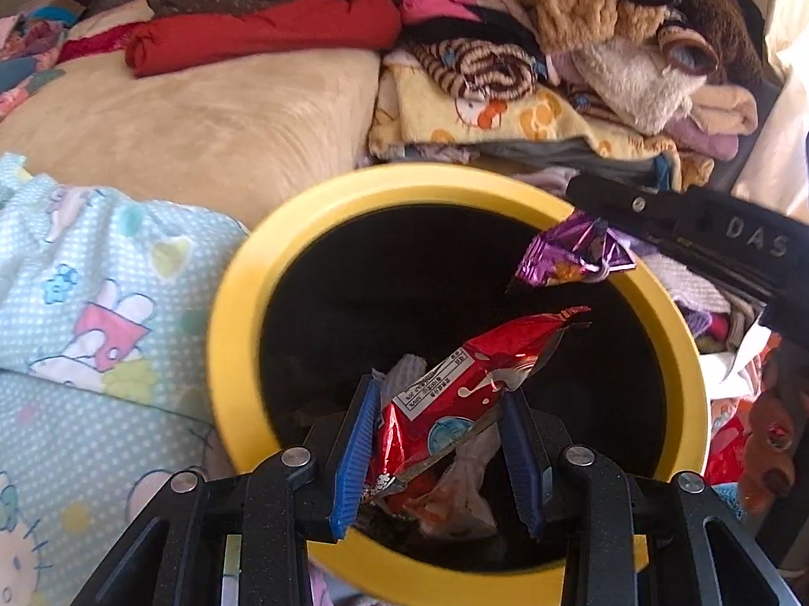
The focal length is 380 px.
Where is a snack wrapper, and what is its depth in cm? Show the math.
Pixel: (441, 411)
Edges: (443, 360), (492, 423)
Apparent size = sqrt((492 - 443)^2 + (423 - 360)^2) = 80 px
True size ≈ 2.5 cm
Distance = focal length * true size / apparent size = 380 * 2.5 / 80 = 11.9 cm
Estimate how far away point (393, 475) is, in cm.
10.2
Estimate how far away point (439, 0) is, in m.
0.56
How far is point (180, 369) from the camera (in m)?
0.16
